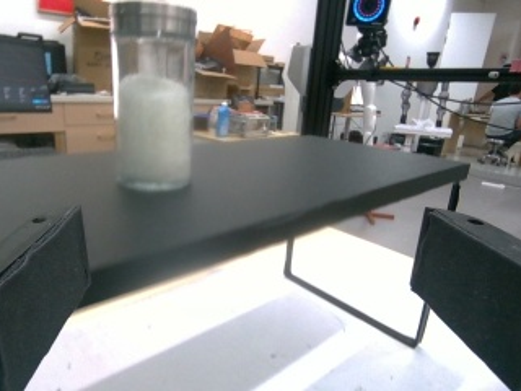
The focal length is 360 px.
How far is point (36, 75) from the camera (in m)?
1.508
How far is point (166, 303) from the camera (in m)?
0.451
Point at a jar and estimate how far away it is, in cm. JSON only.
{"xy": [152, 26], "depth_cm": 18.4}
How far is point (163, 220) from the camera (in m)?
0.163
